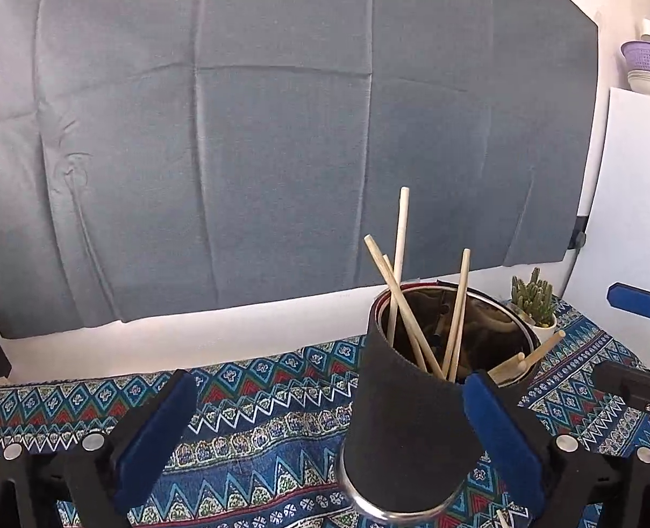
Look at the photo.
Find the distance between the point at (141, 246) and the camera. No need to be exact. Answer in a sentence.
The point at (141, 246) sits 36 cm from the camera.

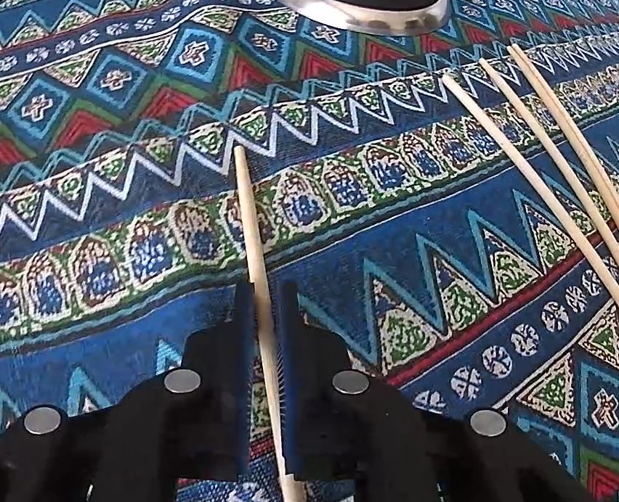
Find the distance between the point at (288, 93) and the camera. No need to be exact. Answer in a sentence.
The point at (288, 93) sits 18 cm from the camera.

